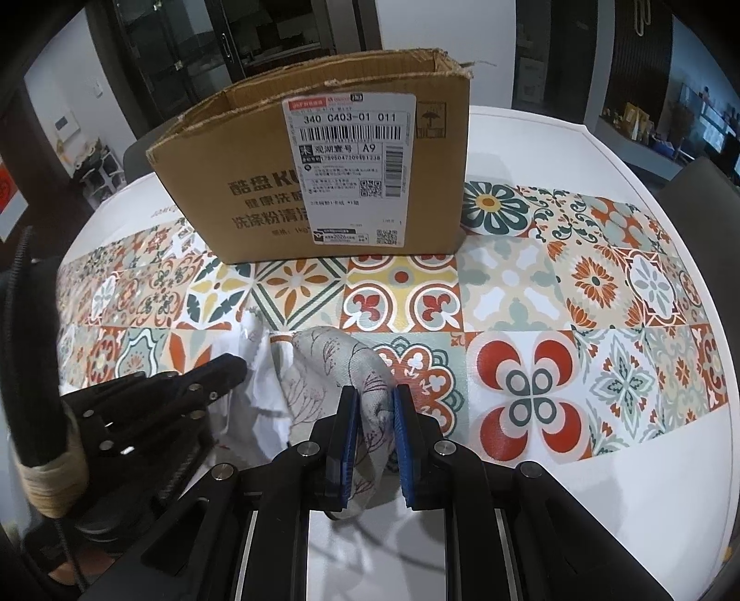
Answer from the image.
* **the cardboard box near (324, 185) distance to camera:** 0.174 meters.
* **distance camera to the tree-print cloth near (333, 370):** 0.130 meters.
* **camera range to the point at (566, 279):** 0.204 meters.
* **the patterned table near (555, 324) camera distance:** 0.186 meters.
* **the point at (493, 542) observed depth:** 0.042 meters.
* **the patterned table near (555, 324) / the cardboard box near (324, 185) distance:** 0.196 meters.
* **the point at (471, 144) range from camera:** 0.332 meters.
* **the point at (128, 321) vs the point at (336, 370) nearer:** The point at (336, 370).
